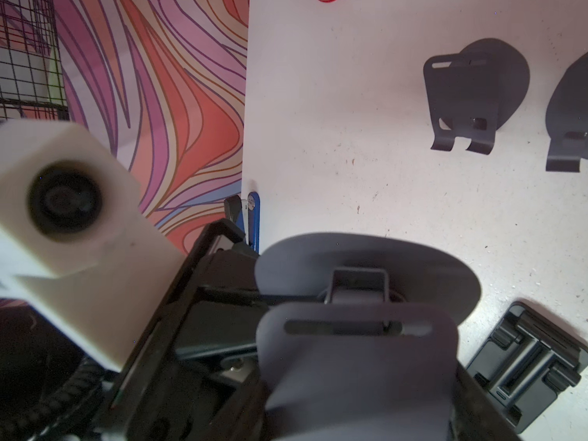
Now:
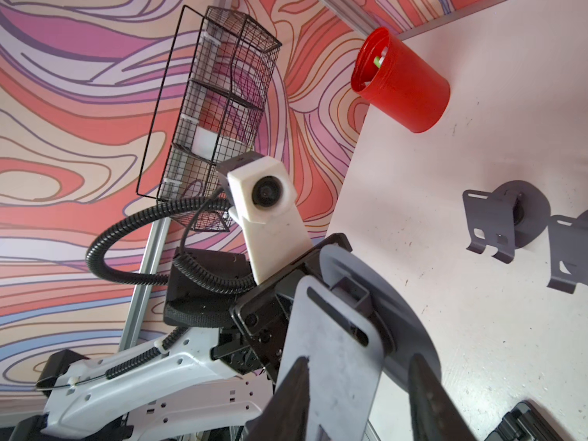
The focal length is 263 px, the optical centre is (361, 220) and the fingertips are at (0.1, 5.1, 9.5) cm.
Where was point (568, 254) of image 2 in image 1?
[579, 119]
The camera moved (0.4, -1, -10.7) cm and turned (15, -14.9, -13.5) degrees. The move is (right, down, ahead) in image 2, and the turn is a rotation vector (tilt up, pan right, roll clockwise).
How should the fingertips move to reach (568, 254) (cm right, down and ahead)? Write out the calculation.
Match in image 1: (579, 119)
Lens distortion: small
Corrected for the turn = (579, 119) rotated by (-15, 14.9, 13.5) degrees = (730, 248)
Shift in x = 730 - 568 = 162 px
Pixels from centre = 730 - 361 = 369 px
Depth = (focal length · move right - pixels from centre · move ahead) / shift = (263 · 0.4 - 369 · (-10.7)) / 162 = (105.2 - (-3948.3)) / 162 = 4053.5 / 162 = 25.0 cm
Right of the camera ≈ 19.8 cm
Down from the camera ≈ 3.1 cm
From the fingertips = (right, down, depth) - fingertips = (19.8, 3.1, 25.0) - (0.1, 5.1, 9.5) = (19.7, -2.0, 15.5) cm
Would closing now pinch that exact spot? no
